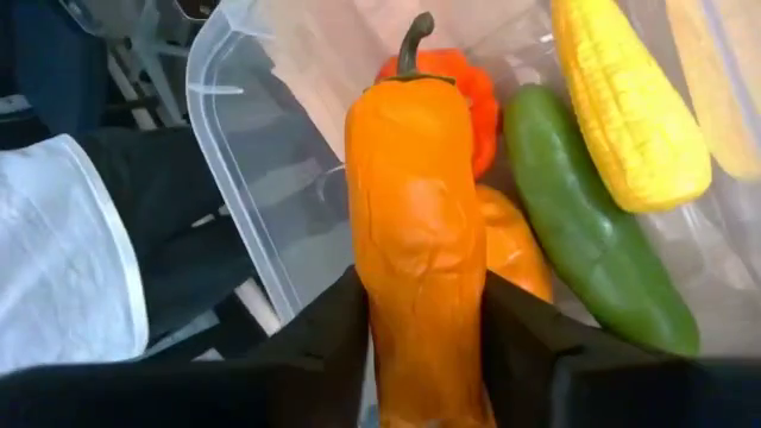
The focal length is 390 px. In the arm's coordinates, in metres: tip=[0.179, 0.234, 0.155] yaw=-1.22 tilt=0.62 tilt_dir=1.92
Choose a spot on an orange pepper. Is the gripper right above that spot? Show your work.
Orange pepper: at (416, 226)
Going straight down, the gripper lands at: (561, 168)
Gap right in the image ≈ 0.008 m (as if seen from straight overhead; perspective puts the point's pixel left of the landing spot)
Gap up in the image ≈ 0.025 m (as if seen from straight overhead; perspective puts the point's pixel below the landing spot)
Image right, in the arm's axes = (cos(yaw), sin(yaw)) = (cos(-1.22), sin(-1.22)) = (0.344, -0.939)
Image up, in the arm's axes = (-sin(yaw), cos(yaw)) = (0.939, 0.344)
Move = gap right × image right + gap up × image up = 0.008 × (0.344, -0.939) + 0.025 × (0.939, 0.344) = (0.026, 0.001) m
New position = tip + move = (0.179, 0.234) + (0.026, 0.001) = (0.205, 0.235) m
Distance to move = √(0.026² + 0.001²) = 0.026 m
Lined up (within 0.02 m)? 0.026 ≥ 0.02, so no
